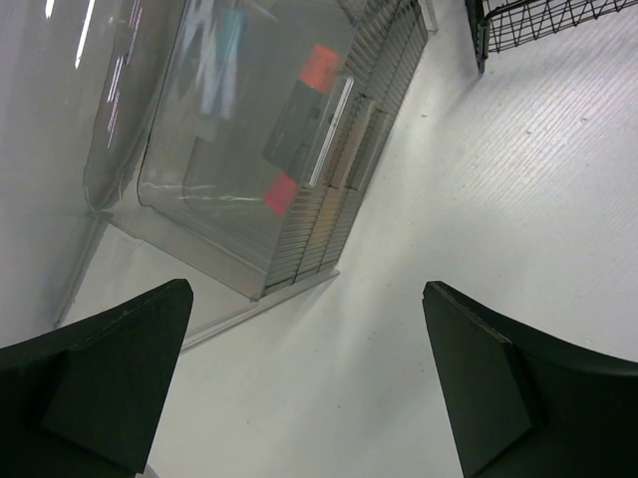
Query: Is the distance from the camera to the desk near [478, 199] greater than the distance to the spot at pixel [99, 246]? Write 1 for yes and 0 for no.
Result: 0
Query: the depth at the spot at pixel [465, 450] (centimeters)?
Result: That's 11 cm.
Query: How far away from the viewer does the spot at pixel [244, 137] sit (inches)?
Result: 14 in, roughly.
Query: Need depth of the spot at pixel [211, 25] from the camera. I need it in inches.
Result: Approximately 14 in.
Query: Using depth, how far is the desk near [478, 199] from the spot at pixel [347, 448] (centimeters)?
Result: Somewhere around 29 cm.
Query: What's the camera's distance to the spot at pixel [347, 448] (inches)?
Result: I'd estimate 17 in.
